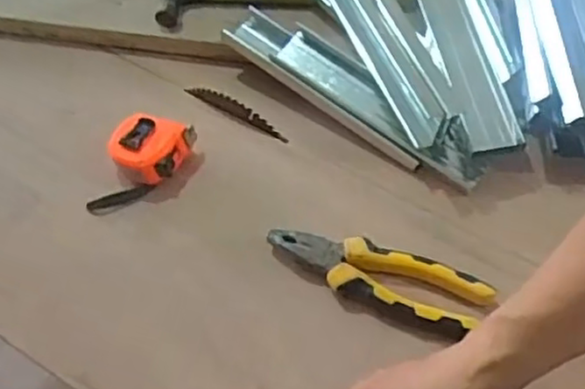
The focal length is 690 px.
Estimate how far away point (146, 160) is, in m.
0.635
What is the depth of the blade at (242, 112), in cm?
71.1
